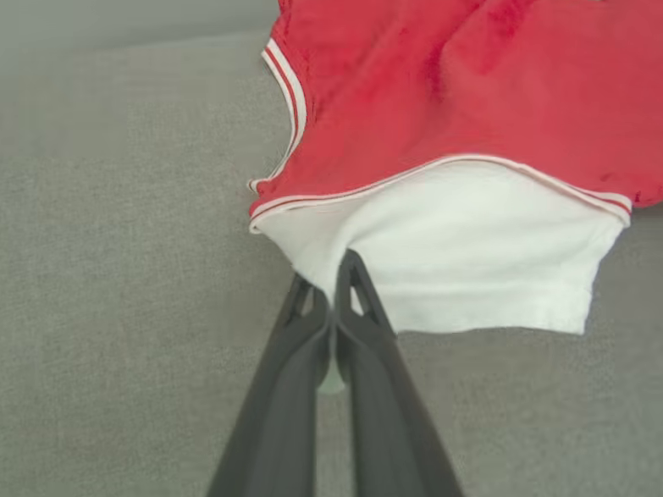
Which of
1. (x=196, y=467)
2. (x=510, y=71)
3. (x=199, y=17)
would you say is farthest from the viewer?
(x=199, y=17)

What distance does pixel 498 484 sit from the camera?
240 mm

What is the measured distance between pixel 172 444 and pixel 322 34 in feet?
0.95

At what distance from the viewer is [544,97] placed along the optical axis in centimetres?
27.8

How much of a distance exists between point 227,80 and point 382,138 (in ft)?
0.45

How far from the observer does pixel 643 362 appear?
0.26m

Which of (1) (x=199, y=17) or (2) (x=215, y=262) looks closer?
(2) (x=215, y=262)

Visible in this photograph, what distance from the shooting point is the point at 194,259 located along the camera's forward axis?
10.47 inches

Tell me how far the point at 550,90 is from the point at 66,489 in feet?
1.28

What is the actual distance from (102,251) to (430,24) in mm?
279

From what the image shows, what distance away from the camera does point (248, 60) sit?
0.32 meters

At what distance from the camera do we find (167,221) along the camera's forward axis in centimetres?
27.3

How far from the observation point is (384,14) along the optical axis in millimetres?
302

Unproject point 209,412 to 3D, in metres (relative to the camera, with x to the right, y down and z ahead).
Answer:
(-0.069, 0.093, 0.240)

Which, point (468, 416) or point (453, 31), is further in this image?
point (453, 31)

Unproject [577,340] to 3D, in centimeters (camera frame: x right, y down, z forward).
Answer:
(15.6, 5.8, 25.9)

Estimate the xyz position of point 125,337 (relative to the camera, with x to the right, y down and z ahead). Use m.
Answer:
(-0.122, 0.052, 0.251)

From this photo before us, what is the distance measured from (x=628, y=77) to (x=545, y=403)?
250 mm

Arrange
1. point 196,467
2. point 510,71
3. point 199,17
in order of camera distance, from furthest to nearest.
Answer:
1. point 199,17
2. point 510,71
3. point 196,467

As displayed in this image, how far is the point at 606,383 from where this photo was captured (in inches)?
10.13

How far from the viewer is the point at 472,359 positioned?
0.25 meters

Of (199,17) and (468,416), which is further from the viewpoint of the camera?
(199,17)

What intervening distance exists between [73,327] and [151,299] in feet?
0.16
